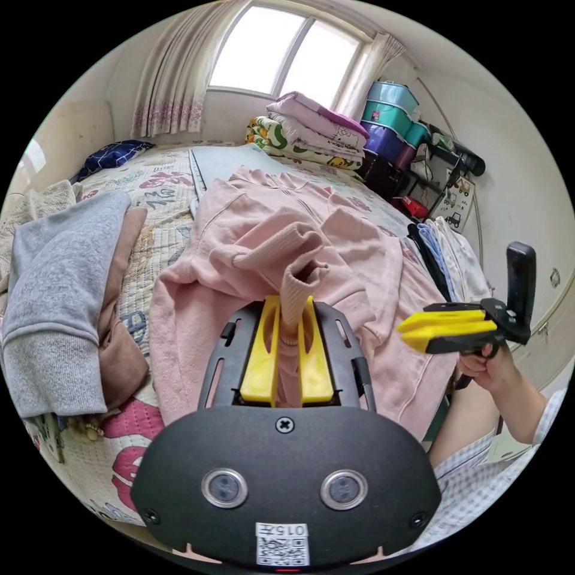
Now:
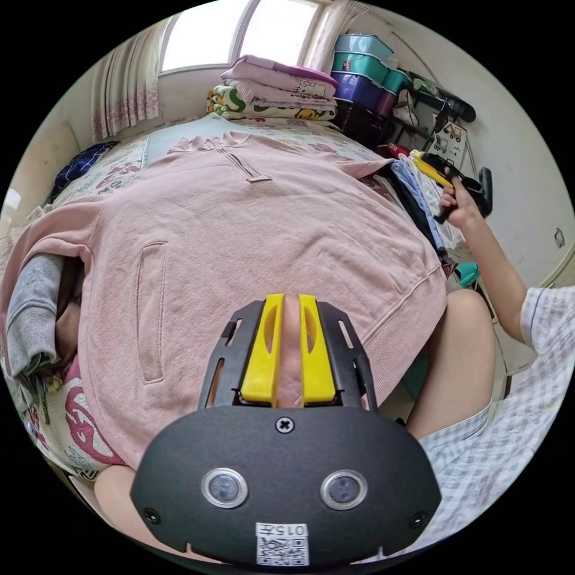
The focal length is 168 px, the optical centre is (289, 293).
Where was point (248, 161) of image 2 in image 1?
[318, 212]
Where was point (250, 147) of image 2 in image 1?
[308, 194]
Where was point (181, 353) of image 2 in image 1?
hidden
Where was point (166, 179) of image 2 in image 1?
[244, 209]
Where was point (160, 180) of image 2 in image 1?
[237, 208]
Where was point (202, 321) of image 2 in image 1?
hidden
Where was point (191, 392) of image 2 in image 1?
hidden
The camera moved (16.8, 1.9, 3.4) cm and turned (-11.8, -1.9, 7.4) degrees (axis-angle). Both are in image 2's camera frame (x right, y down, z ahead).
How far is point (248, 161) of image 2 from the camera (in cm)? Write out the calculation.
In image 1: (318, 212)
Lens distortion: too large to triangulate
Depth by eye ≈ 36.2 cm
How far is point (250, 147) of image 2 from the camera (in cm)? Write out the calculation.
In image 1: (308, 194)
Lens distortion: too large to triangulate
Depth by eye ≈ 42.4 cm
